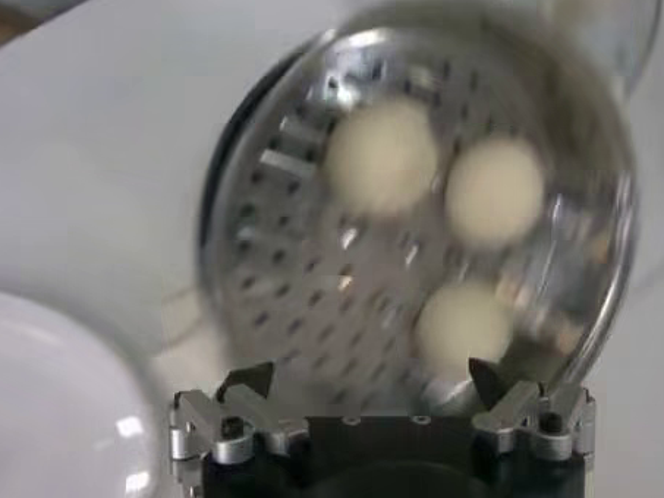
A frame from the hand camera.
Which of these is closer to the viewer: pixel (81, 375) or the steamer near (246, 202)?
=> The steamer near (246, 202).
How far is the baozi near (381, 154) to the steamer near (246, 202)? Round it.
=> 4in.
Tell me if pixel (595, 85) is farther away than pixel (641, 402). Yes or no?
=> No.
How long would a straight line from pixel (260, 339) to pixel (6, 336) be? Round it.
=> 9in.
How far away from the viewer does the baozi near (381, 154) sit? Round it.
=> 12in.
